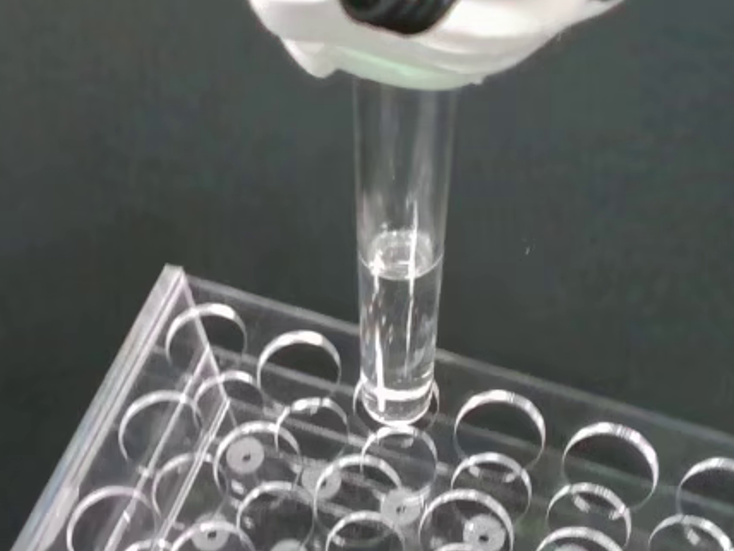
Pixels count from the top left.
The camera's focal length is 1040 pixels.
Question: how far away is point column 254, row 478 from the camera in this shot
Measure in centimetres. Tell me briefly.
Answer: Around 29.8 cm.

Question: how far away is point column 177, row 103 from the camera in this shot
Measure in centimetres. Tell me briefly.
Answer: Around 38.2 cm.

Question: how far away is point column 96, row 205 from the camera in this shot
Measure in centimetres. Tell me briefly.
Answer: Around 35.9 cm.

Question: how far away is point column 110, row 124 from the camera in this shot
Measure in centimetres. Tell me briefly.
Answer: Around 37.8 cm.

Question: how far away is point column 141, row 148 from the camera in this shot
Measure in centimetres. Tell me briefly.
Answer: Around 37.2 cm.

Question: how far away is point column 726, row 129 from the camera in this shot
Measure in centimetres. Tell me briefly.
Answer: Around 36.4 cm.

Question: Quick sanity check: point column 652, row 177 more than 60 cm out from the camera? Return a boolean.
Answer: False

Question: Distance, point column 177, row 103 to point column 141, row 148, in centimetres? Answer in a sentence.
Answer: I'd say 2.3 cm.

